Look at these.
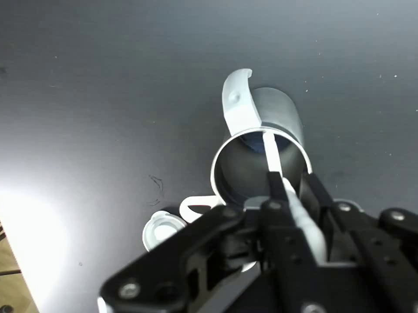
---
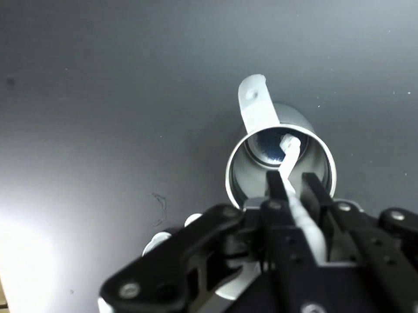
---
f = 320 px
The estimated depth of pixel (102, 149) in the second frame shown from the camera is 51.6 centimeters.
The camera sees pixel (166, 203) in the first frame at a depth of 55.2 centimeters.
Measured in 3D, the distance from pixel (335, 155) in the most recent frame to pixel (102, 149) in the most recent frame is 35.7 centimeters.
